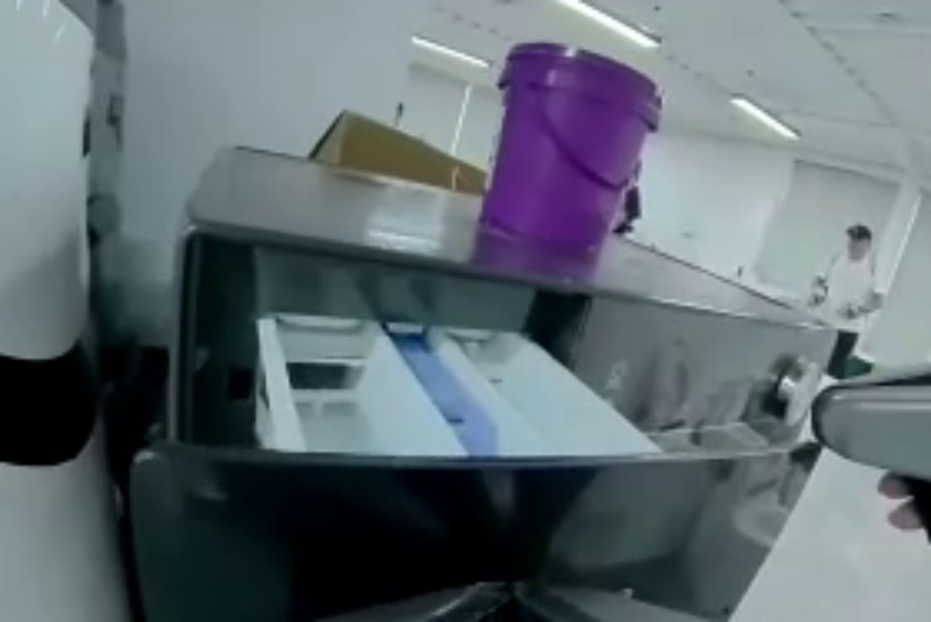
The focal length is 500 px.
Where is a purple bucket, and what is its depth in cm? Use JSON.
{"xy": [580, 114], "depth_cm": 42.7}
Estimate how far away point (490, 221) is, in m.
0.475
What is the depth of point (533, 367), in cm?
27.2
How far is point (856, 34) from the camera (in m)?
2.674
